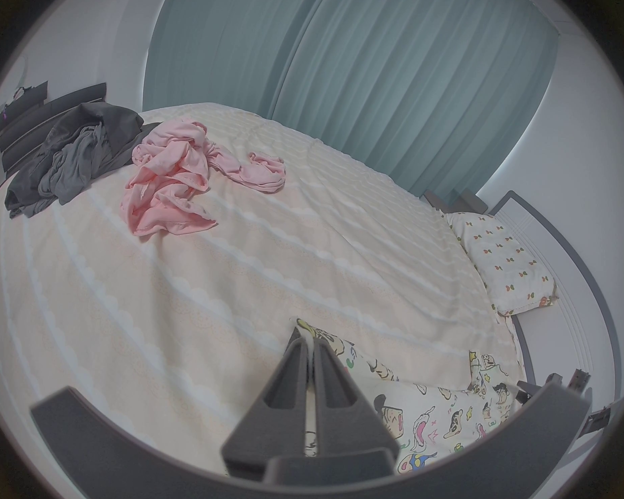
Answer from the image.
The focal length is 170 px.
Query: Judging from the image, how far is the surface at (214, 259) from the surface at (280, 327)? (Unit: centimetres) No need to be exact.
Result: roughly 11 cm
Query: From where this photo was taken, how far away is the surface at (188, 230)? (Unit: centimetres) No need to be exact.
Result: roughly 21 cm
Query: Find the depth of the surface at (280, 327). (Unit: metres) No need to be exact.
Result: roughly 0.18 m
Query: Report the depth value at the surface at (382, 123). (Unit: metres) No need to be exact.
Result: roughly 0.94 m
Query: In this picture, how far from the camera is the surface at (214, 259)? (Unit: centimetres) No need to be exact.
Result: roughly 20 cm
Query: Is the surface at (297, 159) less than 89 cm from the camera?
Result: yep
